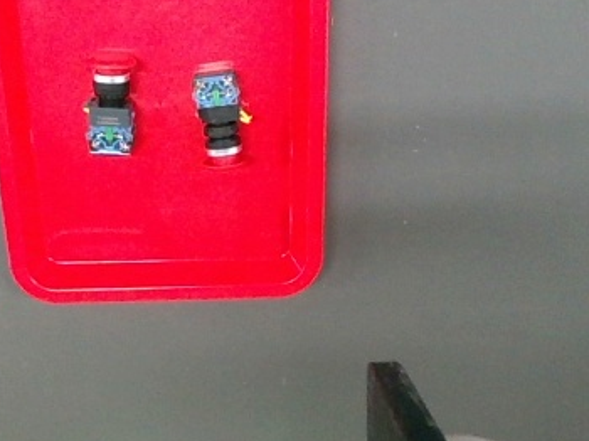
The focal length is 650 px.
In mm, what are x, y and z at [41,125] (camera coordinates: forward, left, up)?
(515, 209, 78)

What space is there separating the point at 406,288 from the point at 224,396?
0.657 ft

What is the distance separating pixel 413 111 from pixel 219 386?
0.31 metres

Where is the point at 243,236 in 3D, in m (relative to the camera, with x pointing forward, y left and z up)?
(0.574, 0.046, -0.013)

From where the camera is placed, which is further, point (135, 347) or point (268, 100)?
point (135, 347)

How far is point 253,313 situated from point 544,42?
1.111 feet

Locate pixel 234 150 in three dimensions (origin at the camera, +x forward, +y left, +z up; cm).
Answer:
(51.3, 4.8, 5.5)

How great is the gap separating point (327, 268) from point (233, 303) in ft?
0.30

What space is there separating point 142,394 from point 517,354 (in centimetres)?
35.8

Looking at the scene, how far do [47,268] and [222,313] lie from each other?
16.2 cm

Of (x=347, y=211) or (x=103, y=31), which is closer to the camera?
(x=103, y=31)

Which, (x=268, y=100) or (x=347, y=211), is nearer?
(x=268, y=100)

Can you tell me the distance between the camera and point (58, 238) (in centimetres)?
55.4

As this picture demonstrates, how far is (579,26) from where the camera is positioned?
54.0 cm

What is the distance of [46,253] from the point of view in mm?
555

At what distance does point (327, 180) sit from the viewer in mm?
565

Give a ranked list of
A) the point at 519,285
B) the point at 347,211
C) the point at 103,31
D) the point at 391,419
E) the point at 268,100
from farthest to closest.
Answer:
the point at 519,285 → the point at 347,211 → the point at 268,100 → the point at 103,31 → the point at 391,419

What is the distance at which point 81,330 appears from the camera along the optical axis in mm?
594

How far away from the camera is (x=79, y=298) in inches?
21.90

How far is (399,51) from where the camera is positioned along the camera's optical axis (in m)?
0.53

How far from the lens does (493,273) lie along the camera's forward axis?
24.38 inches

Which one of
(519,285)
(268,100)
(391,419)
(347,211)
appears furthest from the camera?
(519,285)

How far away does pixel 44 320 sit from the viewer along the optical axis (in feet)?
1.92
